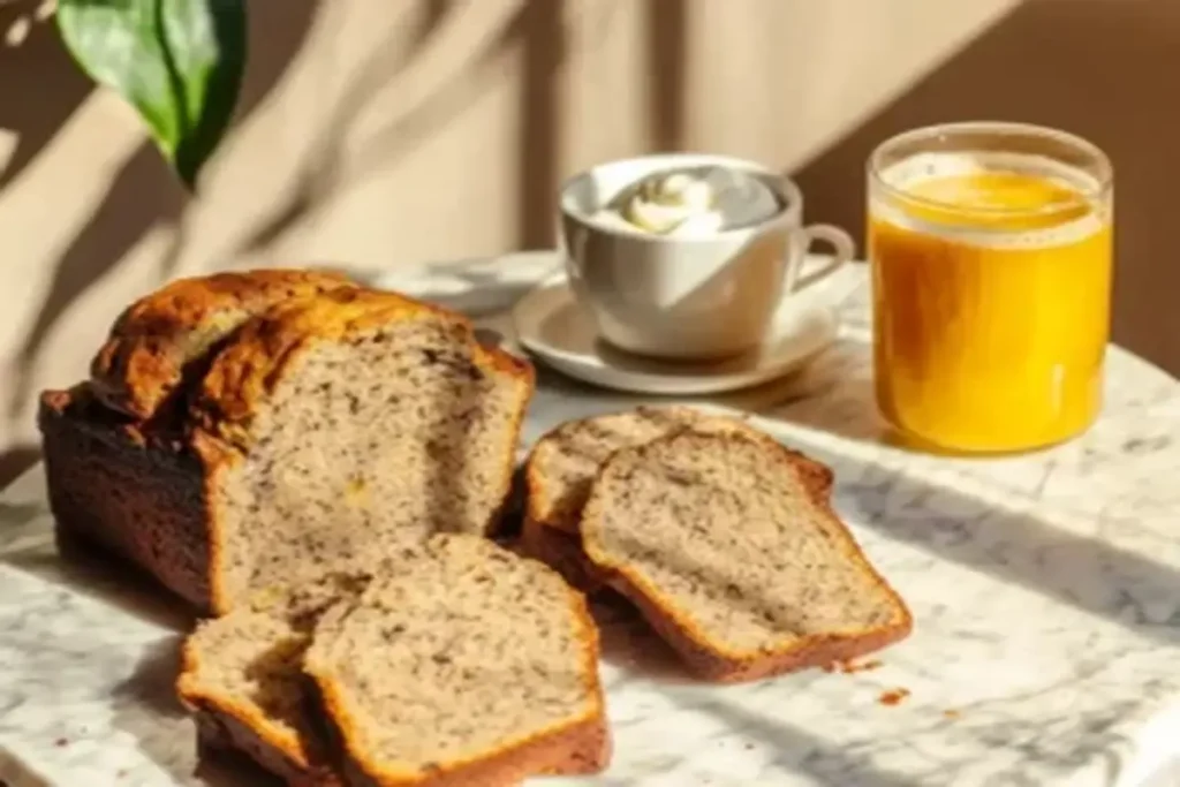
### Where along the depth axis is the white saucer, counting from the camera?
49.1 inches

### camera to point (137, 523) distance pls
44.1 inches

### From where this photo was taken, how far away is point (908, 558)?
44.4 inches

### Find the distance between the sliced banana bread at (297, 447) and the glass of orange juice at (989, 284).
10.5 inches

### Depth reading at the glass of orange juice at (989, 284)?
45.8 inches

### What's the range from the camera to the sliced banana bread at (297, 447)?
43.1 inches

